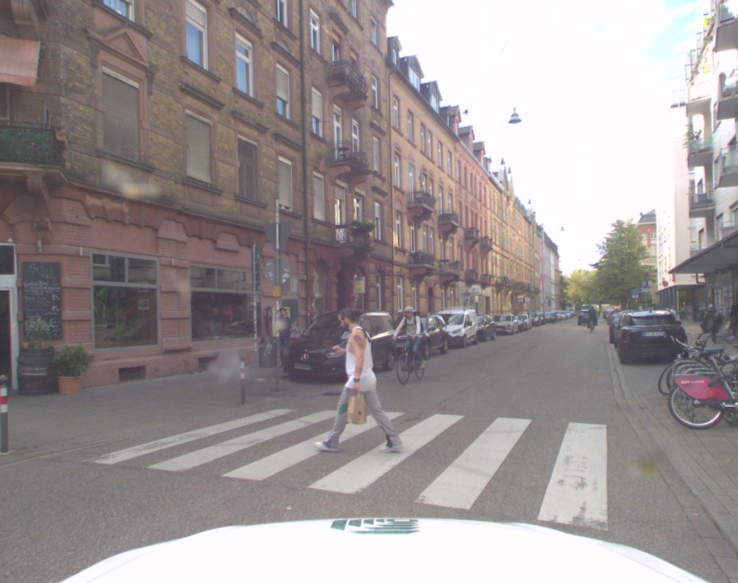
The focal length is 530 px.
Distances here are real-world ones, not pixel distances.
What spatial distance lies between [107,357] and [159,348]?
158 centimetres

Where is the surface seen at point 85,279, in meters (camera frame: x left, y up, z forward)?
(6.36, 0.25, 11.91)

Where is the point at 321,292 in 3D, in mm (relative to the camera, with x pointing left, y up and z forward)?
(2069, -88, 23110)

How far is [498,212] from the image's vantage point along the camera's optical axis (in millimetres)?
61845

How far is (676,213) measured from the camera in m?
44.4

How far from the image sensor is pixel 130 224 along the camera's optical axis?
1320 cm

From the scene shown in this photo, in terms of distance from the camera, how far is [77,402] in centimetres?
995

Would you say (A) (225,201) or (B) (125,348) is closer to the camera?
(B) (125,348)

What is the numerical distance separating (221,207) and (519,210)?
6515cm

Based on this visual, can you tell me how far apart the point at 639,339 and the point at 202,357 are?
12666 mm

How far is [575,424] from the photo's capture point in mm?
7379

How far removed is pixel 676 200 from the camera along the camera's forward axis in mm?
44229

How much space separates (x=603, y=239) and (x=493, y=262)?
1811 centimetres

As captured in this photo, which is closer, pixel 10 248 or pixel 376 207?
pixel 10 248

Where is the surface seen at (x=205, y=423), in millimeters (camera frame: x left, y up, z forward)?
(2554, -2032, 8197)

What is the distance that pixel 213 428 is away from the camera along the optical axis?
7.67 metres

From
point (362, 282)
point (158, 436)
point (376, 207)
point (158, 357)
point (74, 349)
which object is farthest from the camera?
point (376, 207)

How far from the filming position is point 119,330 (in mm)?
15578

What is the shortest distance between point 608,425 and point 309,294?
14946mm

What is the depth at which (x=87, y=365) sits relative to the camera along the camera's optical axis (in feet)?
36.7

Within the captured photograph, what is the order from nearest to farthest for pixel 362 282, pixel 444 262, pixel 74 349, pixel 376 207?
pixel 74 349 → pixel 362 282 → pixel 376 207 → pixel 444 262

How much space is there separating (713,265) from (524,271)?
2099 inches

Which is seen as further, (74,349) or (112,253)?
(112,253)
